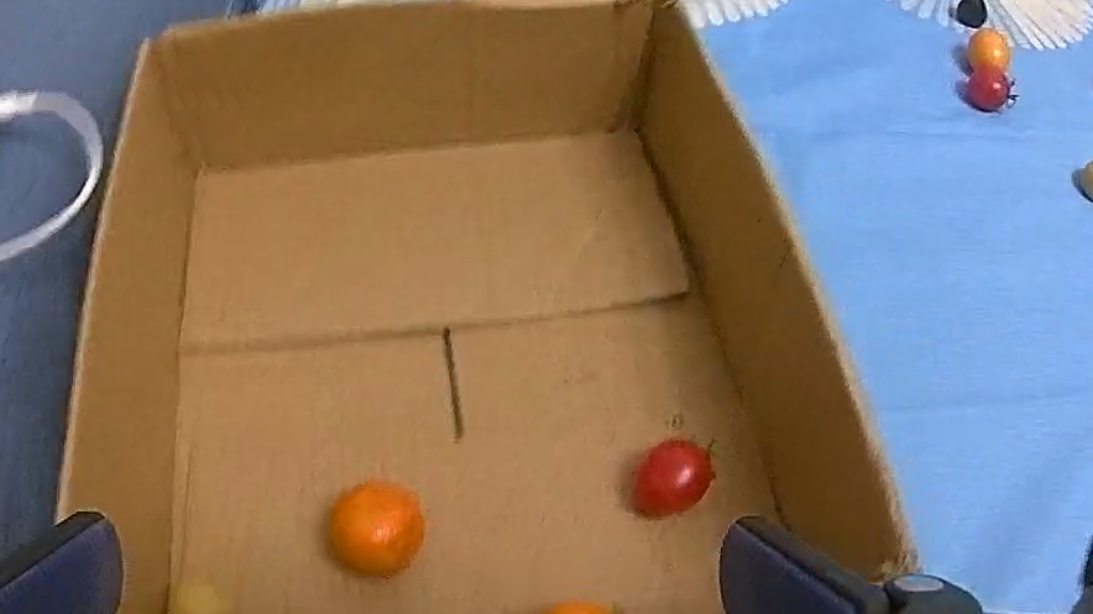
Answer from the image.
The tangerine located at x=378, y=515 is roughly 1.5 inches across.
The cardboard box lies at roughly 19.1 inches from the camera.
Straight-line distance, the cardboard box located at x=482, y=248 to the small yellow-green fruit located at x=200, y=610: 9.4 inches.
